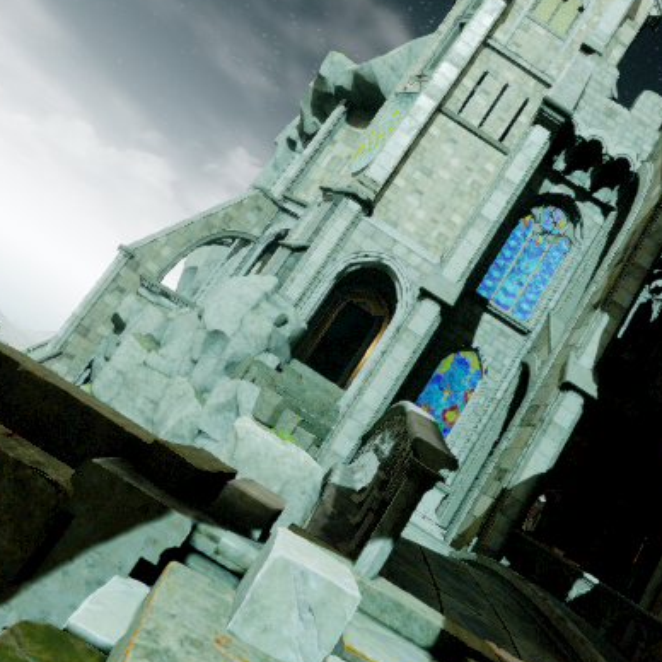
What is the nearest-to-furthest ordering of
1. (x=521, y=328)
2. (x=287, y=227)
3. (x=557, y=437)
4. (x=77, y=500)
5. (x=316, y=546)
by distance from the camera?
(x=77, y=500), (x=316, y=546), (x=557, y=437), (x=521, y=328), (x=287, y=227)

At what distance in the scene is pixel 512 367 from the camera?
18.9 metres

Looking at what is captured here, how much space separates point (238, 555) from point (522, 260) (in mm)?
25077

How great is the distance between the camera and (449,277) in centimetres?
1379

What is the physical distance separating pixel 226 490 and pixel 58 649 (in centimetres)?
132

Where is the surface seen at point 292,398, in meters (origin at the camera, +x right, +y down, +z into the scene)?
(-1.05, 2.03, 16.50)

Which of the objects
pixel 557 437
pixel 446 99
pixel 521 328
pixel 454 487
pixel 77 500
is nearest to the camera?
pixel 77 500

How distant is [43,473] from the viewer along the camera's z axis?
137 inches

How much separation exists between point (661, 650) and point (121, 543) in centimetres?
1497

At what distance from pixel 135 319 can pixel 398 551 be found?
1807 cm

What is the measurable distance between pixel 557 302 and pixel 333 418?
9.17m

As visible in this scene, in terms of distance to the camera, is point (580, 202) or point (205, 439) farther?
point (580, 202)

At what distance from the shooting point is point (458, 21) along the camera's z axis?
22.3 m

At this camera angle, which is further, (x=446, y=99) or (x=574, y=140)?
(x=446, y=99)

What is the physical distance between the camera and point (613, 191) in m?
19.7

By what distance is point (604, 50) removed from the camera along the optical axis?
71.4 ft

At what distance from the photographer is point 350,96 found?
27.8 metres

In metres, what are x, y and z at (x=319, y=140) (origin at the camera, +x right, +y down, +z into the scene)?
(-0.37, -9.36, 27.88)

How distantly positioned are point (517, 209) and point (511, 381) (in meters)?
6.51

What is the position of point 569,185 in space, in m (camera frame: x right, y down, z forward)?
(9.18, -5.61, 20.12)

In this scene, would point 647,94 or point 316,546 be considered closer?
point 316,546

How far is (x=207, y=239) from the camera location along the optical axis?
25.7 m

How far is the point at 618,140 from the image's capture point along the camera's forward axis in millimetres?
19142
